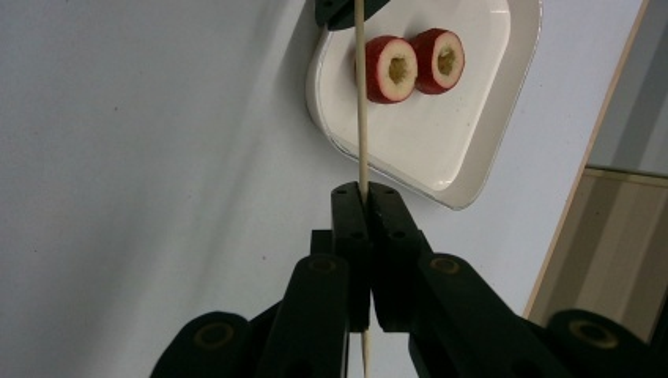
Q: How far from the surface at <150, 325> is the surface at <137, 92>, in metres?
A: That's roughly 0.085 metres.
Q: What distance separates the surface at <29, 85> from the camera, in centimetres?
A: About 9.3 centimetres.
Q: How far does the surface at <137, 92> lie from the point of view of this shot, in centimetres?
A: Maybe 10.9 centimetres.
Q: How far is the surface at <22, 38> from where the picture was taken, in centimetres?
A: Looks like 9.1 centimetres.
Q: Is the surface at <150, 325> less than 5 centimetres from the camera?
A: no
